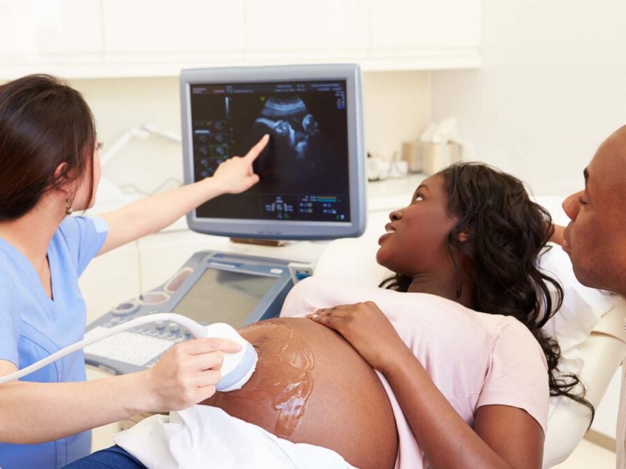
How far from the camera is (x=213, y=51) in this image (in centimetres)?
330

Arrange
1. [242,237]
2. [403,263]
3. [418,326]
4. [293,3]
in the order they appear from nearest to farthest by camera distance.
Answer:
1. [418,326]
2. [403,263]
3. [242,237]
4. [293,3]

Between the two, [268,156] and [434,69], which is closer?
[268,156]

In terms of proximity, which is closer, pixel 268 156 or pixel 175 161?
pixel 268 156

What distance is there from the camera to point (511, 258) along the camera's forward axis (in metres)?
1.70

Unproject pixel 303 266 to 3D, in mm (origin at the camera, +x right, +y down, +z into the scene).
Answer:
(-23, 77, 1973)

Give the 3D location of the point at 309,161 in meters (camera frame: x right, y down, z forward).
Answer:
(-0.01, -0.18, 1.95)

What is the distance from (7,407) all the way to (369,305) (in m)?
0.63

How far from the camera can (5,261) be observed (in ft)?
4.52

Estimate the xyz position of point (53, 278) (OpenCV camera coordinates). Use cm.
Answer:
(-50, 9, 158)

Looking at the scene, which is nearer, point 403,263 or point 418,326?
point 418,326

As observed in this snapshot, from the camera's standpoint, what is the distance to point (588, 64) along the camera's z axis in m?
3.10

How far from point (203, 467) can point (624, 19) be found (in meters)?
2.44

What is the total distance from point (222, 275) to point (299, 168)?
341 millimetres

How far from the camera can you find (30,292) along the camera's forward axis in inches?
57.4

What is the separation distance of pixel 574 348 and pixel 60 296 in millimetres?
1070

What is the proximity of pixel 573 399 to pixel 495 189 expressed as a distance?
46cm

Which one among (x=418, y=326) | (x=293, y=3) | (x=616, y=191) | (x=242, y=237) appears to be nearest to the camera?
(x=616, y=191)

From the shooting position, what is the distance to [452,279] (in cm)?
173

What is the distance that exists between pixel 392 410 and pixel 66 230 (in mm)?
790

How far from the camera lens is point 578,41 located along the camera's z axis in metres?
3.14

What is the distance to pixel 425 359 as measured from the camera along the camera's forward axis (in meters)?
1.45

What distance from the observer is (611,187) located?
4.05ft
